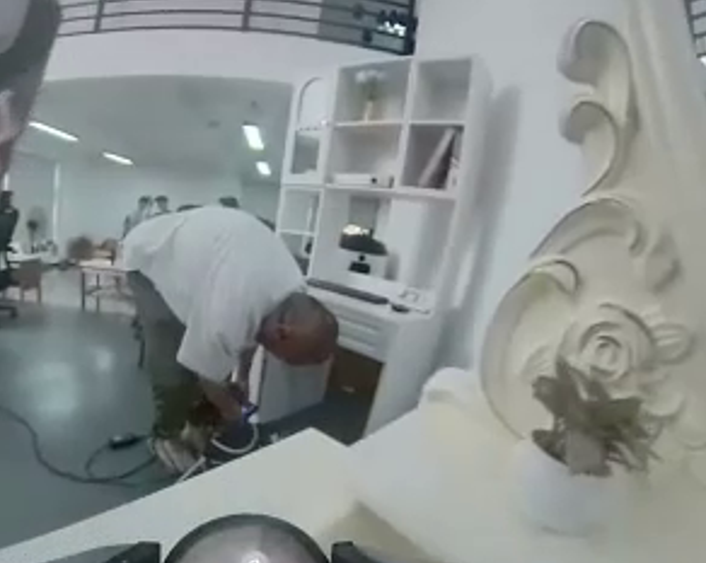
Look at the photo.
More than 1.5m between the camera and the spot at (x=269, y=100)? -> Yes.
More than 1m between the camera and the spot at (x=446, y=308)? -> Yes.
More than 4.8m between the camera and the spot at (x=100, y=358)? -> No.
